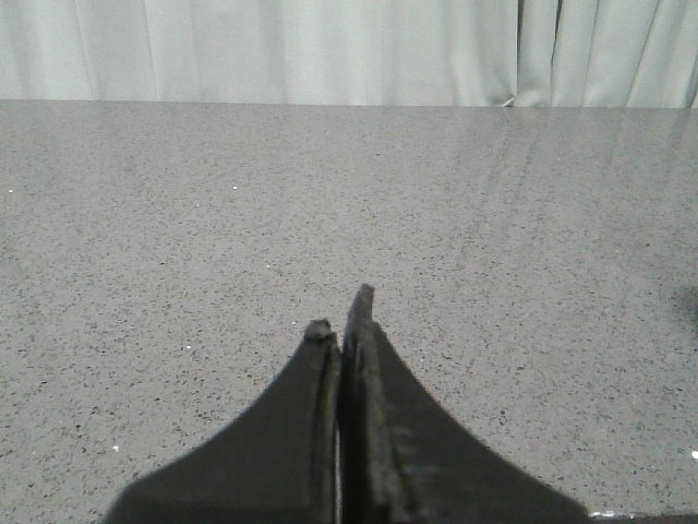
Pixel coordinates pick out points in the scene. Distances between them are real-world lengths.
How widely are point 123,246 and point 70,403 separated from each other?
172 mm

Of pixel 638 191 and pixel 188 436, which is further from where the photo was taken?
pixel 638 191

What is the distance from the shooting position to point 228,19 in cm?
72.6

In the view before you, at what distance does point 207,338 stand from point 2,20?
2.068 feet

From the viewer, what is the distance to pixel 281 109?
77.5 cm

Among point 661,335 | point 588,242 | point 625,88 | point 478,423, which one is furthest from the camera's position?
point 625,88

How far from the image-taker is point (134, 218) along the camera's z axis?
1.632ft

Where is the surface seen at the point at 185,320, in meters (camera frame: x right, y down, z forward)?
(-0.116, 0.058, 0.378)

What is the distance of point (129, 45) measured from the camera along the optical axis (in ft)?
2.432

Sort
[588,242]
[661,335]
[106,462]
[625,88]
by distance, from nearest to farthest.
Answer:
[106,462] < [661,335] < [588,242] < [625,88]

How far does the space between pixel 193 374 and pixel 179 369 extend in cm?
1.1

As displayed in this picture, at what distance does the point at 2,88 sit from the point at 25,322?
1.806 ft

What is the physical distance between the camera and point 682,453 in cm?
29.7

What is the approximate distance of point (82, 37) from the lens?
28.94 inches

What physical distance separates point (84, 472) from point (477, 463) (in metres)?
0.276

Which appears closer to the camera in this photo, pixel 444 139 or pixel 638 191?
pixel 638 191

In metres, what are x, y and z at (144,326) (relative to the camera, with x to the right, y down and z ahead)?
(-0.142, 0.062, 0.371)

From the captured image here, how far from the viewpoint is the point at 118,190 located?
543 mm

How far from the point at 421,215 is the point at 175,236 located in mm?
229

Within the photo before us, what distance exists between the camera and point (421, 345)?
14.33 inches

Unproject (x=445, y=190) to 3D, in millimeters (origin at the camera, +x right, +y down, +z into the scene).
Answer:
(102, -50, 569)

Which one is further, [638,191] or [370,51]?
[370,51]

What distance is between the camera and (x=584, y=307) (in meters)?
0.405
